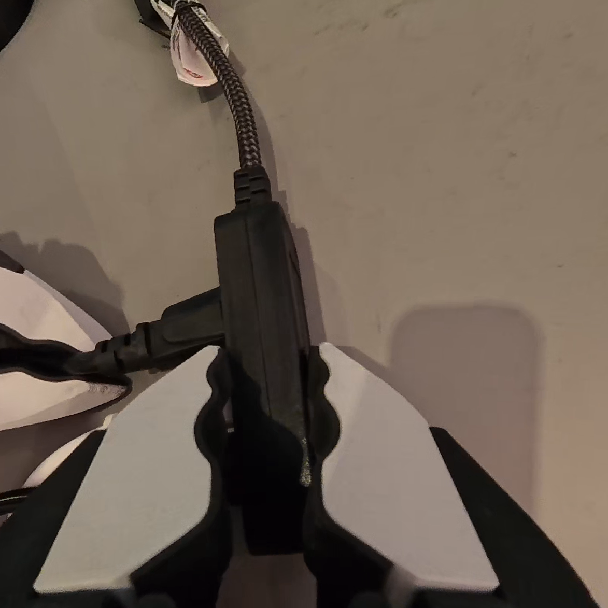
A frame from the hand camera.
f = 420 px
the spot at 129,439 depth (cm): 8
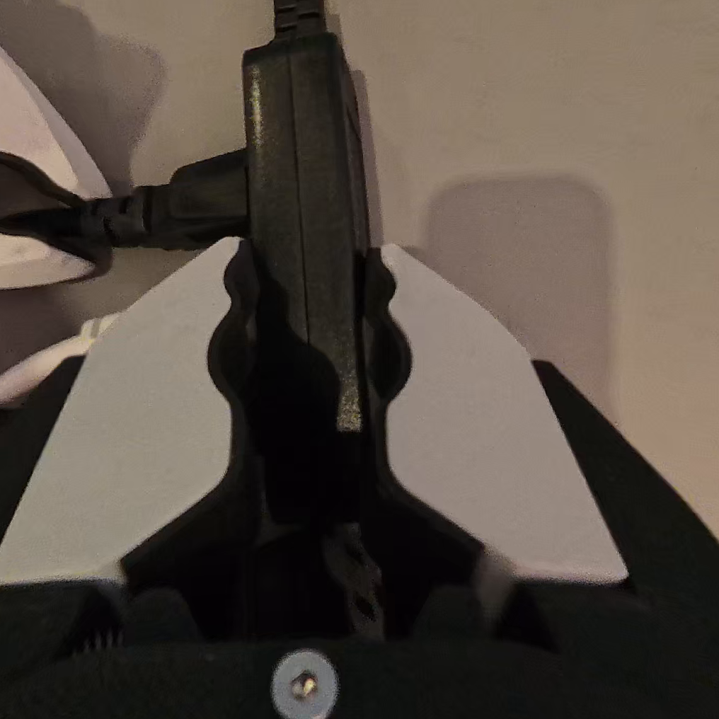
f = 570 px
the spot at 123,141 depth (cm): 18
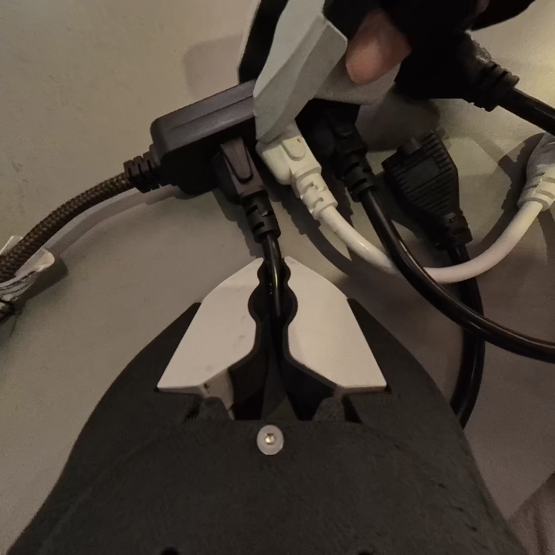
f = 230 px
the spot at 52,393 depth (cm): 14
